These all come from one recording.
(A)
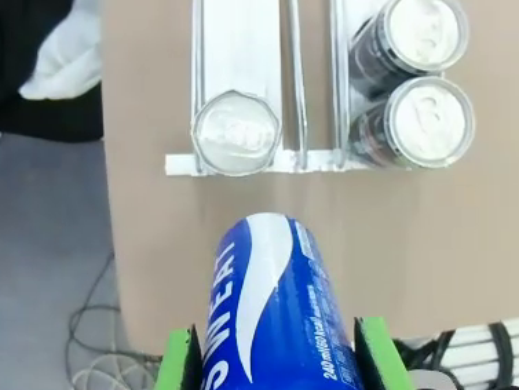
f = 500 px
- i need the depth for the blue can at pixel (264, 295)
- Estimated at 140 mm.
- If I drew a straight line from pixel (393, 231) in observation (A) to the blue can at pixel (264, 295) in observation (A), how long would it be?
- I'd say 316 mm.
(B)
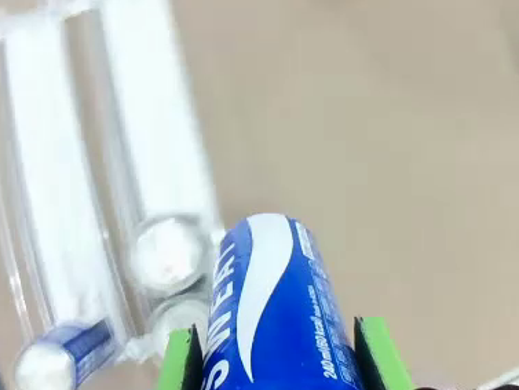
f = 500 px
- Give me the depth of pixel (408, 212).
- I'd estimate 495 mm.
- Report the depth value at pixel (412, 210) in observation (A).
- Estimated at 432 mm.
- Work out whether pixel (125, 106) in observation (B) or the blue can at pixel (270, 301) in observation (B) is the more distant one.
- Looks like pixel (125, 106) in observation (B).
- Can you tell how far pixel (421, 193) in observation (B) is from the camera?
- 497 mm, roughly.
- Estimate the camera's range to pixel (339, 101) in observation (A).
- The camera is 423 mm from pixel (339, 101) in observation (A).
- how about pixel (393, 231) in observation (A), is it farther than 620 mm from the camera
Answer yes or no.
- no
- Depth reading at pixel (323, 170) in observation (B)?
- Pixel (323, 170) in observation (B) sits about 496 mm away.
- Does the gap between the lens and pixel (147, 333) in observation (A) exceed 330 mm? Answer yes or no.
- yes
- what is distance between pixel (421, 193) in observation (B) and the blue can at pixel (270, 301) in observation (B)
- I get 395 mm.
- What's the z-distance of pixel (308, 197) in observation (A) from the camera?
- Its depth is about 431 mm.
